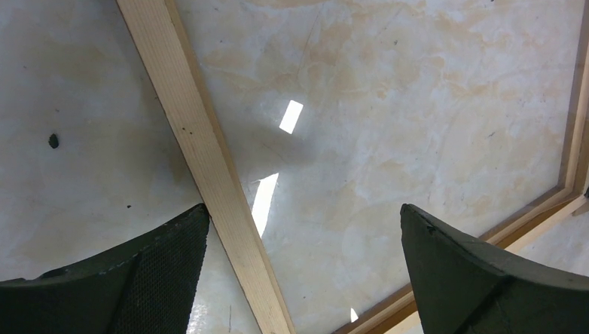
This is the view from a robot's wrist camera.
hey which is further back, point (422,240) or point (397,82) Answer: point (397,82)
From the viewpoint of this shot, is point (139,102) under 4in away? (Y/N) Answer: N
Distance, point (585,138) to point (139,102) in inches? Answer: 14.5
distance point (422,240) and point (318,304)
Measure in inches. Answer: 4.9
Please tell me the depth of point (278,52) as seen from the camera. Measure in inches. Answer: 6.1
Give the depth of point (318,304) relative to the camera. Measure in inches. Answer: 8.6
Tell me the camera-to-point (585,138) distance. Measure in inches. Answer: 11.4
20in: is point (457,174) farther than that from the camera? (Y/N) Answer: N
